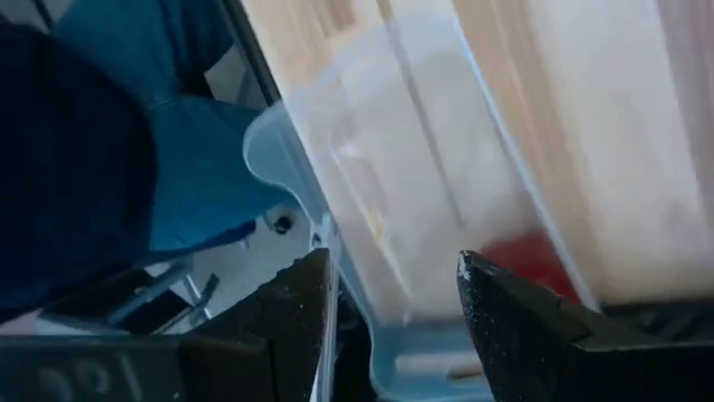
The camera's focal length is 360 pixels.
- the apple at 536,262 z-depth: 241 millimetres
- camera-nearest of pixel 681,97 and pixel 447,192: Pixel 681,97
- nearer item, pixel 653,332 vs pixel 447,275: Pixel 653,332
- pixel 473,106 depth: 230 millimetres
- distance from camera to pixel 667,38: 179 millimetres
